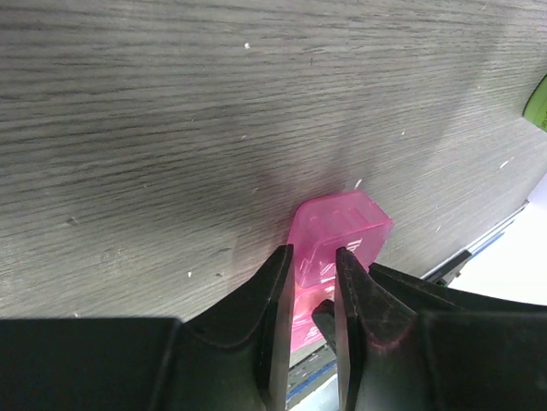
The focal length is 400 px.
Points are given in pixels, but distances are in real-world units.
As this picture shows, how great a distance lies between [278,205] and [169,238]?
0.041 metres

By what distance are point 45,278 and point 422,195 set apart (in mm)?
204

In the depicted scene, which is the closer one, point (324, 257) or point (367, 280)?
point (367, 280)

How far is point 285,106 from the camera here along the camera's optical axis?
0.111 meters

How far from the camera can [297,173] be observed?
137 mm

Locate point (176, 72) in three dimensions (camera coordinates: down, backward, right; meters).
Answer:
(-0.027, -0.085, -0.020)

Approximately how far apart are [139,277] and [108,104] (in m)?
0.058

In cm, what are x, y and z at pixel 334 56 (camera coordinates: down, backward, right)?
(-4.2, -10.9, 1.7)

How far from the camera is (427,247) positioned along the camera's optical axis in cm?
34.5

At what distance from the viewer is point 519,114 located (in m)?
0.261

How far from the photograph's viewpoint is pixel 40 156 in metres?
0.080

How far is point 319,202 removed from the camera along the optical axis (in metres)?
0.151

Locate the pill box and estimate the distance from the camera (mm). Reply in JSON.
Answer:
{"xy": [341, 228], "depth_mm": 139}

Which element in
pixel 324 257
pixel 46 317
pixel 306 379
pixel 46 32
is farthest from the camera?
pixel 306 379

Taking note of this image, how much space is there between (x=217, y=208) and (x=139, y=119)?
4.2cm

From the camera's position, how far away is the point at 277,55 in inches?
3.83

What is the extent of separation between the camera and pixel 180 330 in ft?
0.125

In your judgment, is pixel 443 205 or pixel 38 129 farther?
pixel 443 205
